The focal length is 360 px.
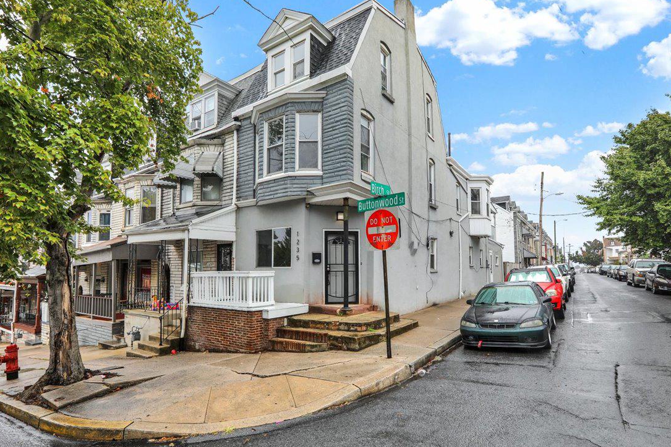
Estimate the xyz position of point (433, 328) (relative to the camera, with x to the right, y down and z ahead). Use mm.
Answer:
(2814, 3044, 10475)

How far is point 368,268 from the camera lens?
11443 mm

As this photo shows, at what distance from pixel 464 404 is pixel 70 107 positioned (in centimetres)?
911

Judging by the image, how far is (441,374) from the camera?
665 centimetres

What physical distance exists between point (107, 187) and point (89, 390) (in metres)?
3.82

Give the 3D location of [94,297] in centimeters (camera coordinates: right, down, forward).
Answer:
(-1110, 339, 1625)

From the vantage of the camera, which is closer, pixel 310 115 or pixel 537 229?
pixel 310 115

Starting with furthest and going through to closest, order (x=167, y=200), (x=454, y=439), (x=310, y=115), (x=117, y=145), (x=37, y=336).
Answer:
(x=37, y=336)
(x=167, y=200)
(x=310, y=115)
(x=117, y=145)
(x=454, y=439)

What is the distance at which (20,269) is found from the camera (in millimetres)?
6762

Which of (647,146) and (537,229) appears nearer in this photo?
(647,146)

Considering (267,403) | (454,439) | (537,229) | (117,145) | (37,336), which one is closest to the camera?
(454,439)

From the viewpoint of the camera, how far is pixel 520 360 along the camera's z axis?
24.2ft

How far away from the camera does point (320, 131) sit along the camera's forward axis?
1135cm

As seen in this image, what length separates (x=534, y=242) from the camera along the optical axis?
2451 inches

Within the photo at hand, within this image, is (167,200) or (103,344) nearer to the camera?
(103,344)

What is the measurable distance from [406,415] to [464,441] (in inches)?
37.6

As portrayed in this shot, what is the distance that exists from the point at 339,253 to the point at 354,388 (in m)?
6.25

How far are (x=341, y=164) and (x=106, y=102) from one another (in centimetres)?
599

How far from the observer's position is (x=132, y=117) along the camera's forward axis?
7.18 m

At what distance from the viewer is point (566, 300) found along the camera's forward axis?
59.1 ft

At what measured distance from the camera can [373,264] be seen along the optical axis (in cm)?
1137

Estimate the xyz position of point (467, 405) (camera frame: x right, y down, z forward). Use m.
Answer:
(1.85, 2.56, 5.07)

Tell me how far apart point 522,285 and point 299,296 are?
20.3 ft
